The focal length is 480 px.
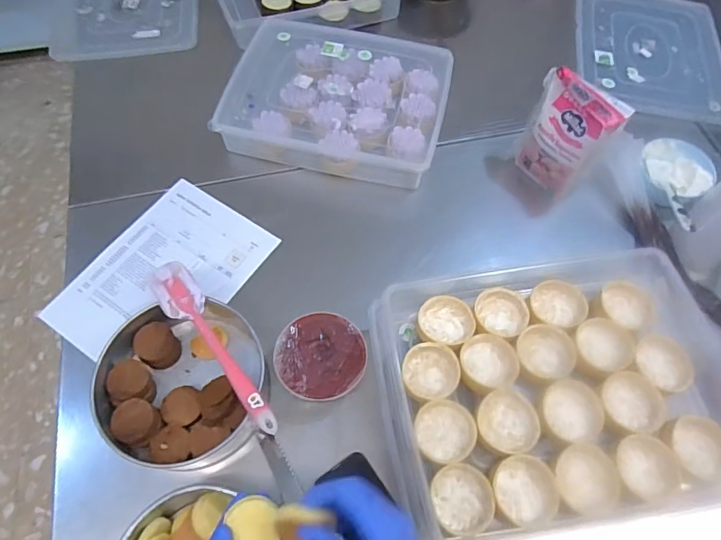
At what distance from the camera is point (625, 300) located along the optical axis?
0.629 m

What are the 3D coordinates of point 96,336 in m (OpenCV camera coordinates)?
(-0.364, 0.092, 0.662)

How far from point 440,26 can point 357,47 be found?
25.7cm

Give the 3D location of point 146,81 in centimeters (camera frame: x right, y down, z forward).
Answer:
(-38.2, -33.7, 85.2)

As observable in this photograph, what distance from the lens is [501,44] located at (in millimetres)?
1168

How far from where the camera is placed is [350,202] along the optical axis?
2.596 ft

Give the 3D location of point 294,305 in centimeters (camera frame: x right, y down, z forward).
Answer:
(-9.8, 5.3, 71.3)

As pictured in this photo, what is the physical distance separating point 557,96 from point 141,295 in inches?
26.46

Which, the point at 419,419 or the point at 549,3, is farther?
the point at 549,3

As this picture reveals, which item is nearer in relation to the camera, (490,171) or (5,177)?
(490,171)

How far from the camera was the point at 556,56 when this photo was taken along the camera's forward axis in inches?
45.14

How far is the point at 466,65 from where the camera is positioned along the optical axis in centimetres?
120.2

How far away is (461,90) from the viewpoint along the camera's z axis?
1.225 meters

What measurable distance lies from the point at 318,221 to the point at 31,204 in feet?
4.552

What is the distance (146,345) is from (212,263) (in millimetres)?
158

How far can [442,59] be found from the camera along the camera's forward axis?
2.749 feet

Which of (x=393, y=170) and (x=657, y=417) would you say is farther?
(x=393, y=170)

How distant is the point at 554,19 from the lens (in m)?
1.115

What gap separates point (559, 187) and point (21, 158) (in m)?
1.731

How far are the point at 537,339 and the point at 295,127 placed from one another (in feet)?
1.635

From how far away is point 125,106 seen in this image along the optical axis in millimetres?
831

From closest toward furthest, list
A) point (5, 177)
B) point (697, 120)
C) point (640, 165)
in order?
1. point (640, 165)
2. point (697, 120)
3. point (5, 177)

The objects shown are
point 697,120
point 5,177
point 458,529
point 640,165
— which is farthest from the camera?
point 5,177
